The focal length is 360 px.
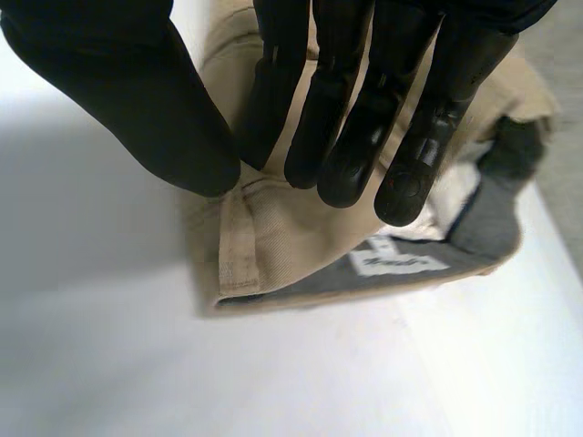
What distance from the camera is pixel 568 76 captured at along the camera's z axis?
0.56 meters

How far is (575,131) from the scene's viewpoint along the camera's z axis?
568mm

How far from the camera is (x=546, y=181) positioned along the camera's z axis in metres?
0.60

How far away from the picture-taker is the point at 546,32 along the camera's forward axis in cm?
56.7

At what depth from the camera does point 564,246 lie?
597 mm

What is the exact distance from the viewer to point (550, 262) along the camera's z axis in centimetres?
51.4

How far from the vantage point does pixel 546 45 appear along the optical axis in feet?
1.87

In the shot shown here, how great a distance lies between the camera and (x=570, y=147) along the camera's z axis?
0.57 metres
